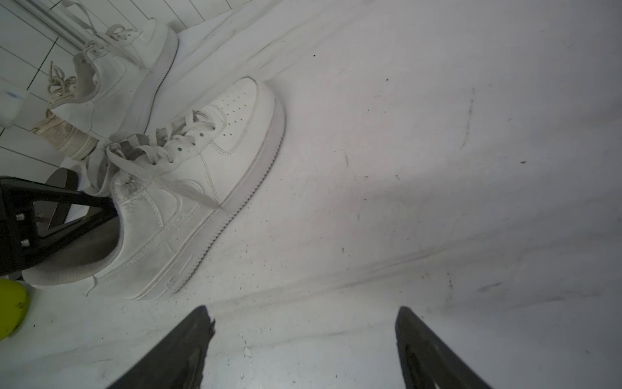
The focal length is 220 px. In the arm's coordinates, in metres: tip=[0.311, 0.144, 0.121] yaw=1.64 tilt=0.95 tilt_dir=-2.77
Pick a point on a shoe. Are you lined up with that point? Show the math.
Shoe: at (201, 188)
Where the gripper would land, going straight down: (353, 310)
Gap right in the picture ≈ -0.139 m
Gap up in the picture ≈ 0.107 m
Picture right, in the arm's axes = (cos(yaw), sin(yaw)) = (cos(1.64), sin(1.64)) = (-0.069, 0.998)
Picture up, in the arm's axes = (-sin(yaw), cos(yaw)) = (-0.998, -0.069)
Move = gap right × picture right + gap up × picture up = -0.139 × (-0.069, 0.998) + 0.107 × (-0.998, -0.069) = (-0.097, -0.146) m
Target = tip + move = (0.311, 0.144) + (-0.097, -0.146) = (0.214, -0.002) m
Distance to move = √((-0.097)² + (-0.146)²) = 0.175 m
Lined up (within 0.02 m)? 0.175 ≥ 0.02, so no
